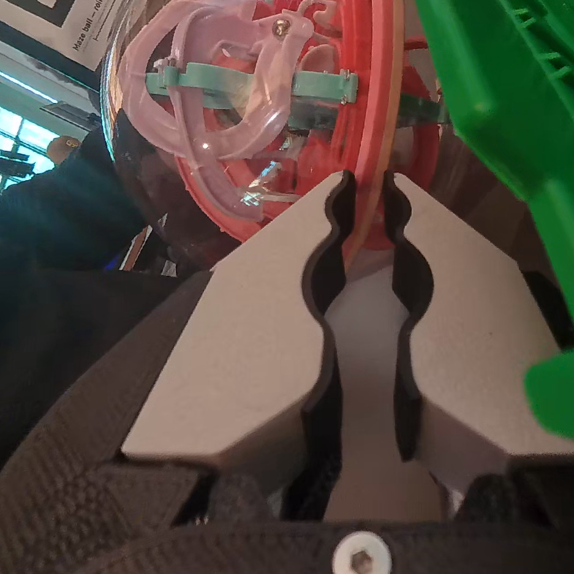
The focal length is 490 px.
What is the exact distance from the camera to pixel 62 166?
1.608 ft

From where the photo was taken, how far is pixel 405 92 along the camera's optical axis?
14.9 centimetres

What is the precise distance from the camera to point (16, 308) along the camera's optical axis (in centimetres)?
33.7

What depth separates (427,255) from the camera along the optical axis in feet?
0.31

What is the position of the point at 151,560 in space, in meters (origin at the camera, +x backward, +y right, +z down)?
(-0.057, -0.013, 0.027)

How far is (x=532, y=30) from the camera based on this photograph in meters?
0.10

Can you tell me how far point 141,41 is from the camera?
171 mm

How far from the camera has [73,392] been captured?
80 millimetres

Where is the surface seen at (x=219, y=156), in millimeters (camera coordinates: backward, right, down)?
(-164, -21, -44)

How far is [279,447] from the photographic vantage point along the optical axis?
2.86 inches

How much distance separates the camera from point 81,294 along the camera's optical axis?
1.211 ft
